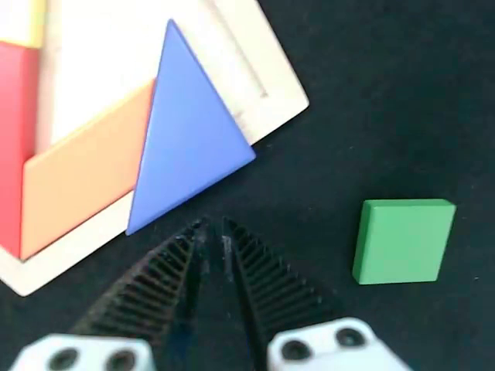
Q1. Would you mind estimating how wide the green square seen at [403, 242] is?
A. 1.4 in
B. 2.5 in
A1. A

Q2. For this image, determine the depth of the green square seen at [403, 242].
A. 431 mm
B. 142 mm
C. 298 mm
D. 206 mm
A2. B

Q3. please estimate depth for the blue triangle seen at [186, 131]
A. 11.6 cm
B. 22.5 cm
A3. A

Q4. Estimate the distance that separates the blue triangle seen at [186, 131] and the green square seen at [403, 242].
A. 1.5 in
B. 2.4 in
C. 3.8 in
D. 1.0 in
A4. C

